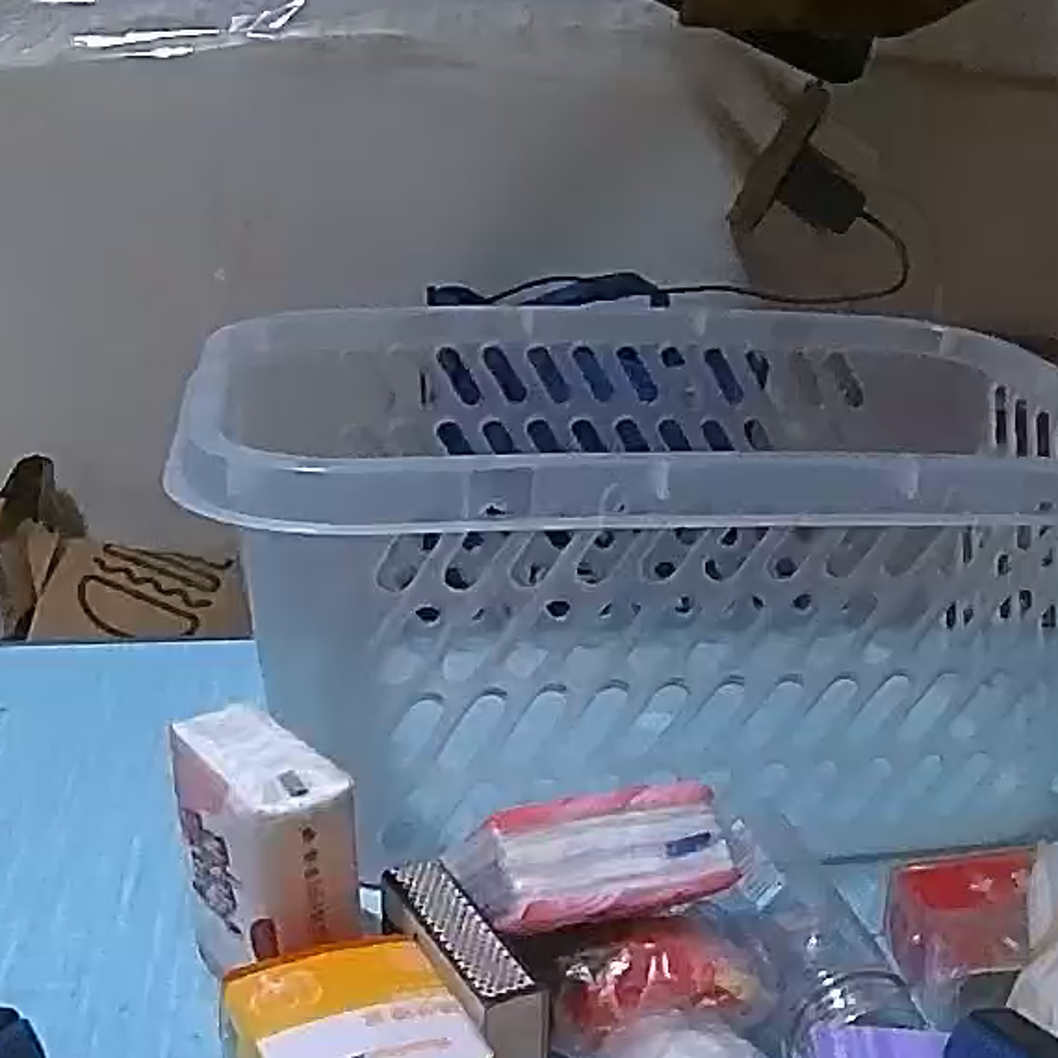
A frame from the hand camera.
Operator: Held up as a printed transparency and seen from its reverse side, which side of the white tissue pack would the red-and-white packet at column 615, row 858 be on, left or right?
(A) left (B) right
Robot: (A) left
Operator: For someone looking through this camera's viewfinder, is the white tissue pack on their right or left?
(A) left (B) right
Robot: (A) left
